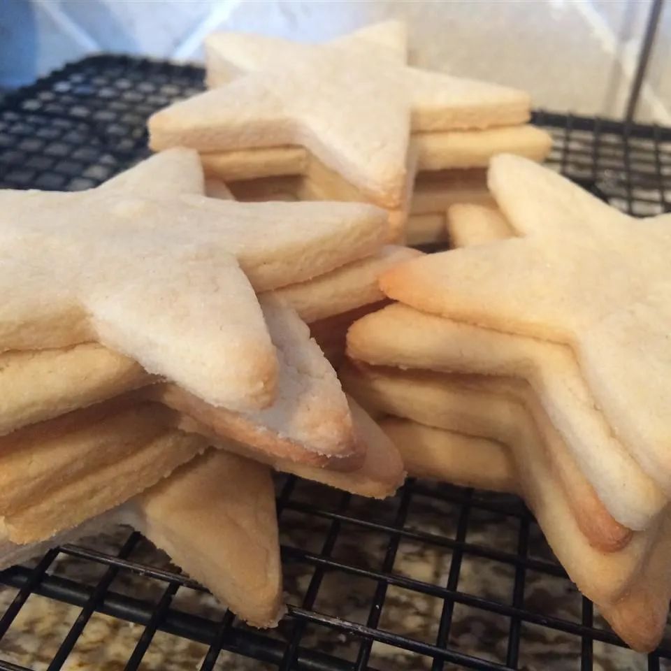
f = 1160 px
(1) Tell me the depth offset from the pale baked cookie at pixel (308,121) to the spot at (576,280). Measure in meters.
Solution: -0.041 meters.
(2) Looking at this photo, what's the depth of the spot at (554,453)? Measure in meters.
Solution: 0.204 meters.
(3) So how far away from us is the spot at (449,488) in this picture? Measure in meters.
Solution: 0.226 meters.
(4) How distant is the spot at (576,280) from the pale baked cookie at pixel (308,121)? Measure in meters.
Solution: 0.074 meters.
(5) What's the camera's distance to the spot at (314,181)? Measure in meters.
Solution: 0.259 meters.
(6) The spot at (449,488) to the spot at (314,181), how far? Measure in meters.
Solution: 0.077 meters.
